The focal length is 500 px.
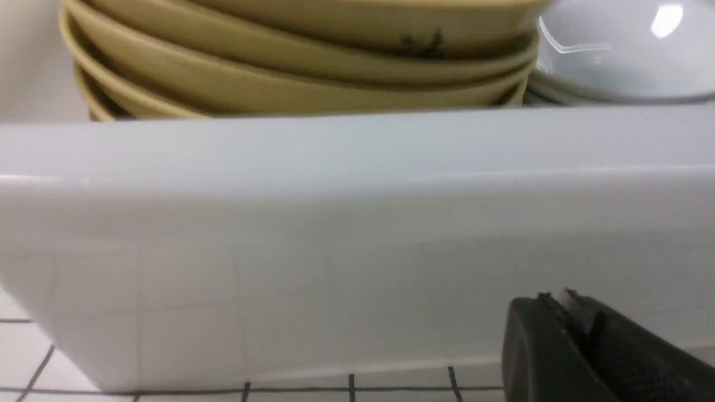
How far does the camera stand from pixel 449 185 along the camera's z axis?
0.409ft

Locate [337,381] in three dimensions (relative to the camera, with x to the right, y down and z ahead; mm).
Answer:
(-10, 78, 224)

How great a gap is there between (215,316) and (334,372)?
0.07 metres

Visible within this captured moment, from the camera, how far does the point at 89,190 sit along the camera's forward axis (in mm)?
122

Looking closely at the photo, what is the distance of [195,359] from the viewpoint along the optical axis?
0.649 ft

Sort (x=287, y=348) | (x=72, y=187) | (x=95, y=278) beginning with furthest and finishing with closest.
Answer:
(x=287, y=348)
(x=95, y=278)
(x=72, y=187)

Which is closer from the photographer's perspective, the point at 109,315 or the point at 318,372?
the point at 109,315

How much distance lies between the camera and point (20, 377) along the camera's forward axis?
0.757 ft

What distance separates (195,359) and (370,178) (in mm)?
119

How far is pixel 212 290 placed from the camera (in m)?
0.16

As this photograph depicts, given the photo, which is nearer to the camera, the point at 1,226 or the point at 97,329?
the point at 1,226

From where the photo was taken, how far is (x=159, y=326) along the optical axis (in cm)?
17.4

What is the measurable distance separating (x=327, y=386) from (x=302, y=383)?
11mm

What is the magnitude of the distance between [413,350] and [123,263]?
11.5 cm

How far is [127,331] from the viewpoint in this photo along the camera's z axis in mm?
176

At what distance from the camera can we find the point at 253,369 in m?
0.21

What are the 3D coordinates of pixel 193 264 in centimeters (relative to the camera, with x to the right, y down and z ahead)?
(-4.8, 1.7, 14.6)

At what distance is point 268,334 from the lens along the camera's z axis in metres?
0.18

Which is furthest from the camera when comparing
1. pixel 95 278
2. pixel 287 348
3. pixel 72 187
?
pixel 287 348

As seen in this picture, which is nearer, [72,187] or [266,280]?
[72,187]

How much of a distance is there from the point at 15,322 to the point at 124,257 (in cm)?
15.7

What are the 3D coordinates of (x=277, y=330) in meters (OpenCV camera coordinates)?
(-0.029, 0.045, 0.183)

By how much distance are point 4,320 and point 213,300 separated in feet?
0.53
